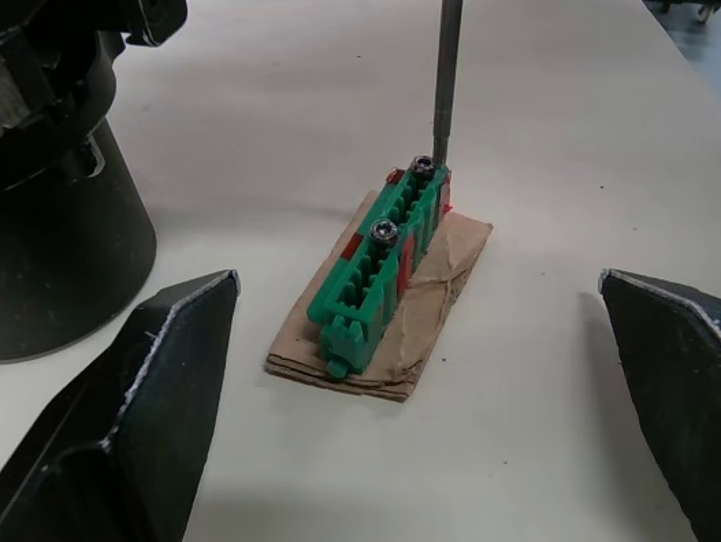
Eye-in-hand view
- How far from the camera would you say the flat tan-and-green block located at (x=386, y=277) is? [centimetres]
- It's roughly 9.4 cm from the lens.
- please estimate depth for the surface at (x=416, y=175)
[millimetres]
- The camera is 112 mm from the surface at (x=416, y=175).
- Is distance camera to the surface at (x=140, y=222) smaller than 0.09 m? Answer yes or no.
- No
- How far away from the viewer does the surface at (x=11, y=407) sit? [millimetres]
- Roughly 98 mm.
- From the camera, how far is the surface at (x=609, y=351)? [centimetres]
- 9.9 cm or so.
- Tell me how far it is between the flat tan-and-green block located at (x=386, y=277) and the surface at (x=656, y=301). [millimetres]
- It comes to 43 mm.
